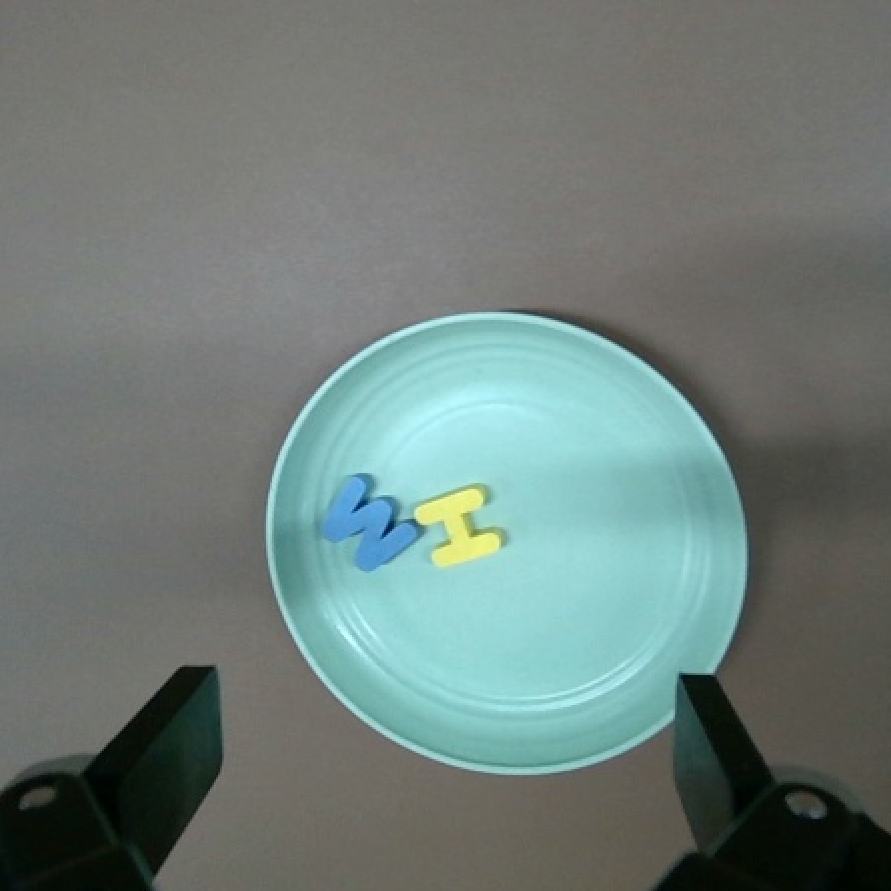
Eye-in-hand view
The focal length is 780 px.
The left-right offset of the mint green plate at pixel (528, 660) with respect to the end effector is 24 mm to the right.
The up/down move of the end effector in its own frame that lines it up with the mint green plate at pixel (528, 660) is 60 mm down.
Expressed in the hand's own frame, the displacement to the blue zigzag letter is 54 mm to the left, 4 mm up and 177 mm forward.
